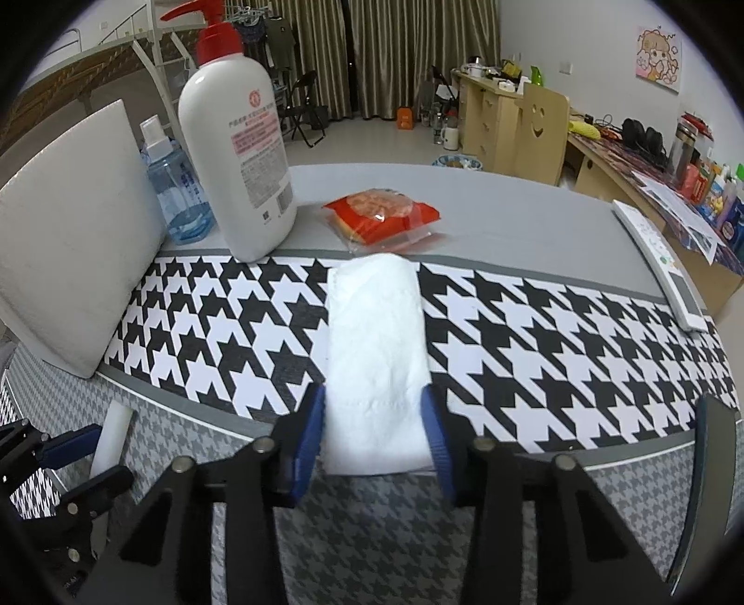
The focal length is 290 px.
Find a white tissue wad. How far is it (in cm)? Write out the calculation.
Position in the image: (378, 360)
Endpoints: (328, 365), (427, 363)
Apparent size = √((427 − 328)² + (365 − 363)²) = 99 px
True size ≈ 4.4 cm
Distance = focal length × true size / apparent size = 290 × 4.4 / 99 = 12.9 cm
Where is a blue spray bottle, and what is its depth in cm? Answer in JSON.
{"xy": [182, 198], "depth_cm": 19.2}
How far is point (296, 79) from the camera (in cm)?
245.8
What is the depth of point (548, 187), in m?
0.26
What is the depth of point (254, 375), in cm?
14.0
